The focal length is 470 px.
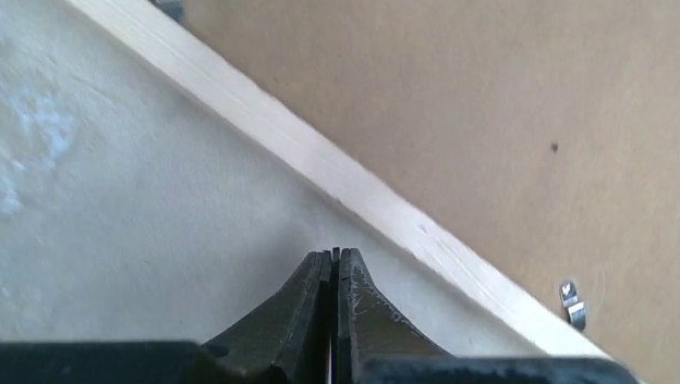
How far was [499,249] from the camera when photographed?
0.600 feet

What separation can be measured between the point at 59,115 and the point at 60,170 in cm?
1.7

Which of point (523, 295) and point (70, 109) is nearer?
point (70, 109)

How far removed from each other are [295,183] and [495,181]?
7.8 cm

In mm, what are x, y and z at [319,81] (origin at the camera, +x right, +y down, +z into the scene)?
(-7, -38, 161)

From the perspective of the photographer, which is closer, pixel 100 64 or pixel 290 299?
pixel 290 299

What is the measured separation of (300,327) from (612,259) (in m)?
0.17

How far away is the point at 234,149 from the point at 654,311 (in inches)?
7.75

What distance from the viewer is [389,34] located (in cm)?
16.8

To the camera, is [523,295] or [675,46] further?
[675,46]

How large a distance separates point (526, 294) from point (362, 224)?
0.07m

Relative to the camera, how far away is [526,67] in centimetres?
18.6

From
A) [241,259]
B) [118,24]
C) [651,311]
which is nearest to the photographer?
[118,24]

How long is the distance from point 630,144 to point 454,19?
0.322ft

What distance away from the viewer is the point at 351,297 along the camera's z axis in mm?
100

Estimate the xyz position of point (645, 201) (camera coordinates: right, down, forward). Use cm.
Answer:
(13.7, 0.4, 20.2)

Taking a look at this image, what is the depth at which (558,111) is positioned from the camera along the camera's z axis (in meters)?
0.19

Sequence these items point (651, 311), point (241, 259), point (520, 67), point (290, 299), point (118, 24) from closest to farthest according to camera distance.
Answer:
point (290, 299) → point (118, 24) → point (241, 259) → point (520, 67) → point (651, 311)

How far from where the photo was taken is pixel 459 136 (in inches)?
6.94

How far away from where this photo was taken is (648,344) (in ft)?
0.68

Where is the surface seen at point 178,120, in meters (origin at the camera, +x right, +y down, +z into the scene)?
(-0.053, -0.024, 0.156)

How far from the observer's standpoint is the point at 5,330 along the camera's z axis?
14.6cm

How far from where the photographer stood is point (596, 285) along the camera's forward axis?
0.645 feet
